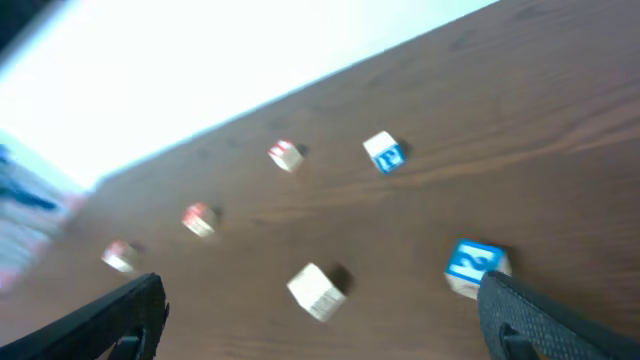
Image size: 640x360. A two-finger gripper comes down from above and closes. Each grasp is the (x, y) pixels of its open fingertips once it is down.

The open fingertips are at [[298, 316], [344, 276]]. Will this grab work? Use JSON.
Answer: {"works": true}

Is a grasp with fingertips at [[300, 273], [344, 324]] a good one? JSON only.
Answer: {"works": true}

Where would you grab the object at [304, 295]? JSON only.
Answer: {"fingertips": [[299, 316], [342, 275]]}

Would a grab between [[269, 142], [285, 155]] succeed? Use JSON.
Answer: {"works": false, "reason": "misses"}

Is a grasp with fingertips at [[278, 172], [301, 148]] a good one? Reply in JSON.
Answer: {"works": true}

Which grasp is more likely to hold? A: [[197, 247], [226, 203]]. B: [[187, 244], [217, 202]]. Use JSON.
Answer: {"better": "B", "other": "slips"}

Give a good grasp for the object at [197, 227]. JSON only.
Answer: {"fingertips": [[190, 238], [218, 207]]}

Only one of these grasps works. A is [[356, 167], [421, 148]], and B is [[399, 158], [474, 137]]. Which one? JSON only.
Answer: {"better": "A", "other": "finger_hits_object"}

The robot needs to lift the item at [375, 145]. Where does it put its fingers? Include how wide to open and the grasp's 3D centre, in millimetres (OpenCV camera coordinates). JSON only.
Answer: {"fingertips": [[367, 169], [405, 145]], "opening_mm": 51, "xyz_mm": [80, -24, 372]}

